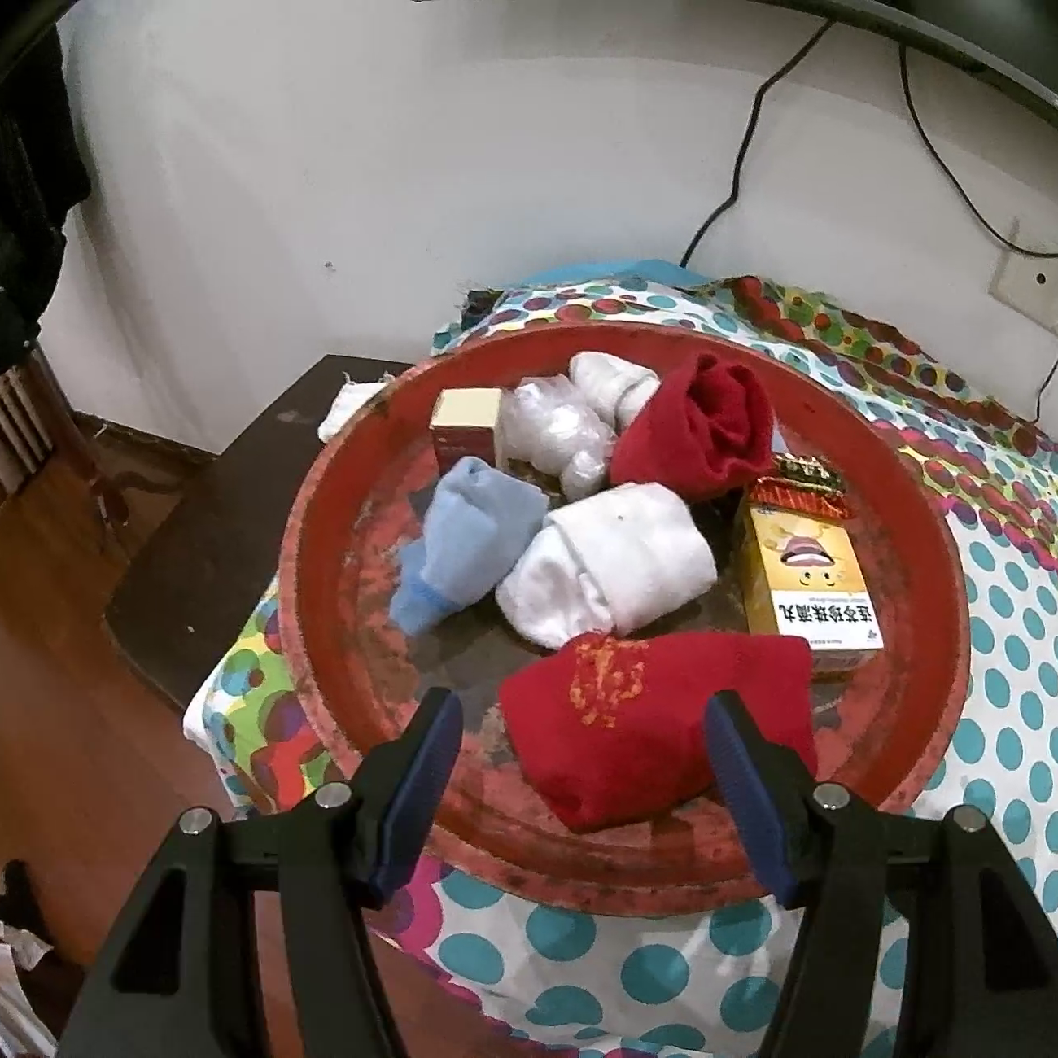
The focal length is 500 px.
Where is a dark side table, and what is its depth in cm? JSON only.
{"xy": [225, 521], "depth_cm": 43.2}
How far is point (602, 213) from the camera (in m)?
0.384
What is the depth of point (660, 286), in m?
0.372
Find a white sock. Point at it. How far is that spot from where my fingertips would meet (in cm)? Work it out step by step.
Where the fingertips would meet: pixel (580, 692), depth ≈ 13.1 cm
White sock: pixel (609, 566), depth ≈ 18.1 cm
Ahead = object depth - fingertip depth = 18.1 - 13.1 = 5.0 cm
Right of the fingertips ≈ 1.0 cm
Down from the fingertips ≈ -3.3 cm
Total distance = √(ahead² + right² + down²) = √(5.0² + 1.0² + (-3.3)²) = 6.1 cm
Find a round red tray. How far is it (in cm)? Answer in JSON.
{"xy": [937, 570], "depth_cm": 20.7}
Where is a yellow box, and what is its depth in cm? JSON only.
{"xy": [805, 586], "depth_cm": 19.5}
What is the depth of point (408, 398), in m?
0.261
